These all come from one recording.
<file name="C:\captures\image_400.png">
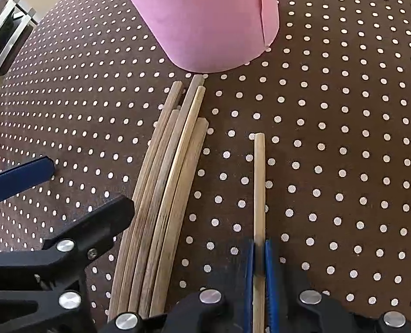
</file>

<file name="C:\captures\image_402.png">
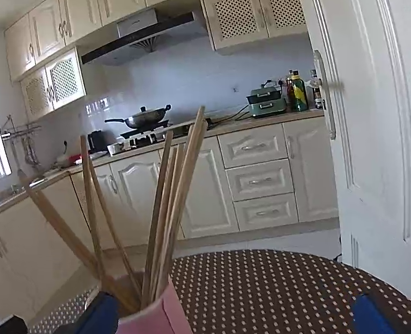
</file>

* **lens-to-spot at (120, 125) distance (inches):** 100.0
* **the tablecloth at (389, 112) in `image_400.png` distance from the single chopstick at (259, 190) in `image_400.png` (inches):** 3.8
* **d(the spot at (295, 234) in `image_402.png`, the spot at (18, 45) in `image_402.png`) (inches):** 112.5
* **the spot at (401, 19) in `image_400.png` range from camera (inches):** 6.1
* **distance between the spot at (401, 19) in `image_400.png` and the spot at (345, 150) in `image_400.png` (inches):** 5.3
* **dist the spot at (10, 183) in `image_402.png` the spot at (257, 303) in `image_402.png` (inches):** 100.7
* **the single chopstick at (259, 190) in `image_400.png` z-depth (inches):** 5.6
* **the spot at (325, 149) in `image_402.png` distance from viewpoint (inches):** 68.2
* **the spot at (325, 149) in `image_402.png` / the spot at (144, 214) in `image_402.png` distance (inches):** 52.9
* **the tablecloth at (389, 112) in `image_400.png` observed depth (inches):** 5.5
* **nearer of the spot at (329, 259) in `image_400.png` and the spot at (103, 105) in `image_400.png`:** spot at (329, 259) in `image_400.png`
